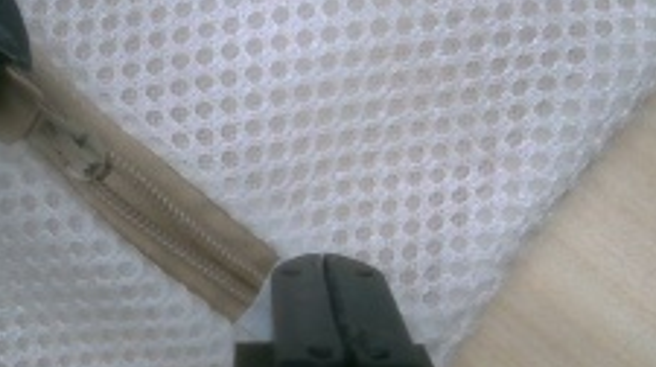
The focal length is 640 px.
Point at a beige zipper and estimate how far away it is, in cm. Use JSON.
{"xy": [18, 106], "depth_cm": 9.1}
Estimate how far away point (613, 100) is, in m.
0.104
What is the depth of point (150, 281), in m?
0.112
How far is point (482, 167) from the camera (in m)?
0.106
